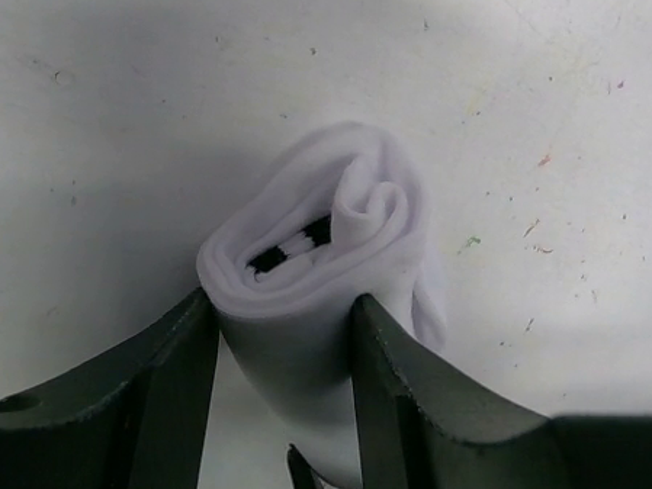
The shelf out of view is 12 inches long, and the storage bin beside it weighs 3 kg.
Not the pixel distance, the real one: how far is pixel <513, 383> from the rolled white sock at <330, 231>? (in inches) Answer: I get 6.2 inches.
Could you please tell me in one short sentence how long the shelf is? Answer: The shelf is 12 inches long.
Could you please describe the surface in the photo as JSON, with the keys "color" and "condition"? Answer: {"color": "white", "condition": "marked with small specks and scuffs"}
Measured from the camera, is pixel <638, 147> farther than pixel <321, 186>? Answer: Yes
What's the straight distance from pixel <23, 328> over to pixel <638, 147>? (in inches) Answer: 9.1 inches
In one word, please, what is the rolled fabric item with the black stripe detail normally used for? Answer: Wearing
does the camera sit more than 4 inches from the rolled white sock at <330, 231> Answer: Yes
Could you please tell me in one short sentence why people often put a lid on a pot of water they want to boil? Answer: A lid keeps the heat in so the water boils sooner.
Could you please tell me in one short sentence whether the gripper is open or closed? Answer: The gripper is partly open, with its fingers around the rolled fabric.
